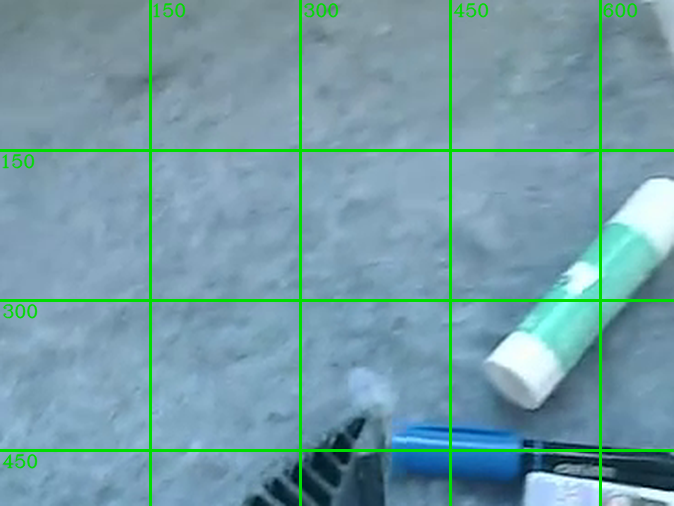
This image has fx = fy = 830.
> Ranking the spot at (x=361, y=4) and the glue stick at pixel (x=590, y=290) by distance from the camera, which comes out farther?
the spot at (x=361, y=4)
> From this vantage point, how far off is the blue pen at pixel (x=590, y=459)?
216 millimeters
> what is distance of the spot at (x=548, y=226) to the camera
268 millimeters
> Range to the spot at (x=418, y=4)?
333 millimeters
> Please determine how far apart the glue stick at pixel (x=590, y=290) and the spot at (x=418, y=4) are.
153 millimeters
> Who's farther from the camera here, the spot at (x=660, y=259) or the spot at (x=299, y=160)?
the spot at (x=299, y=160)
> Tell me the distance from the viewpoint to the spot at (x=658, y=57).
299 millimeters
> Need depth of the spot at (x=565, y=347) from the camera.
227 millimeters
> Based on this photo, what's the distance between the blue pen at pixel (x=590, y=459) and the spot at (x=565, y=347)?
31 millimeters
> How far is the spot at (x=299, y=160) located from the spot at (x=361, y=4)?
80 millimeters
